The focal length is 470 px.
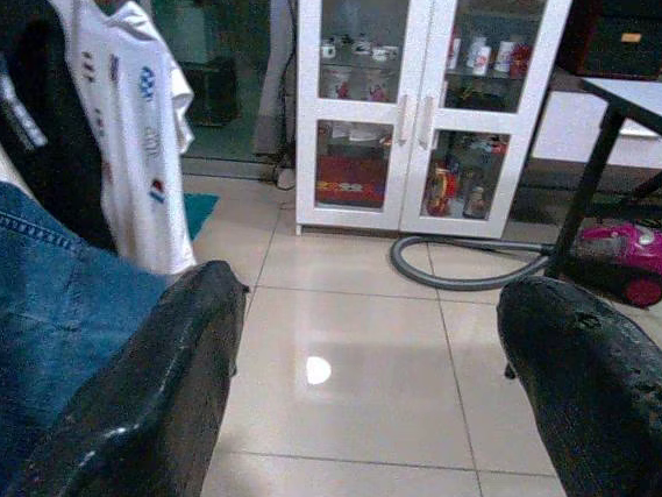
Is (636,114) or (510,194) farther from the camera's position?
(510,194)

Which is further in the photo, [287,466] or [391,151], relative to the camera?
[391,151]

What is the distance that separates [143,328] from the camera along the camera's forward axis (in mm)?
72

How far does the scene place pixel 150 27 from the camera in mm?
757

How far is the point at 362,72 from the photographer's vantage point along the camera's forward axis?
4.119 feet

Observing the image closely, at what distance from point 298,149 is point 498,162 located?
1.906ft

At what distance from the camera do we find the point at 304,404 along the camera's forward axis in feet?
3.313

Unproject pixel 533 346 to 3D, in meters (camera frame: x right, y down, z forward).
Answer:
(0.037, 0.018, 0.086)

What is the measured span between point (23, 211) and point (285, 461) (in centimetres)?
71.7

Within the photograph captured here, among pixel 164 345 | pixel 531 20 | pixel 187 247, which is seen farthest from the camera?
pixel 531 20

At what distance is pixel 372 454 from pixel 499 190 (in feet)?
2.819

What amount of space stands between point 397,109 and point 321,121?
0.215 m

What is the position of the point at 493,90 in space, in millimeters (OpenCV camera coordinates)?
(435, -423, 1253)

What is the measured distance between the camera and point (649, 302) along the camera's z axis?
1.266m

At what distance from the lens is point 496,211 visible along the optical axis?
1.432 metres

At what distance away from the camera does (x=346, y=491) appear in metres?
0.863

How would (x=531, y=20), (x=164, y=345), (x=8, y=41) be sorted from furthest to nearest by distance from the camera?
(x=531, y=20), (x=8, y=41), (x=164, y=345)

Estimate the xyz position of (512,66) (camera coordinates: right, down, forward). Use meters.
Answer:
(0.471, -0.471, 1.216)

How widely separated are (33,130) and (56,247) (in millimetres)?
306

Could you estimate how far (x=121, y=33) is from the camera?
749 mm

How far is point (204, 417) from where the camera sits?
74mm

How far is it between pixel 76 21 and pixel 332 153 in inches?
29.11

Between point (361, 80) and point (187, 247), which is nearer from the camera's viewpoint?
point (187, 247)
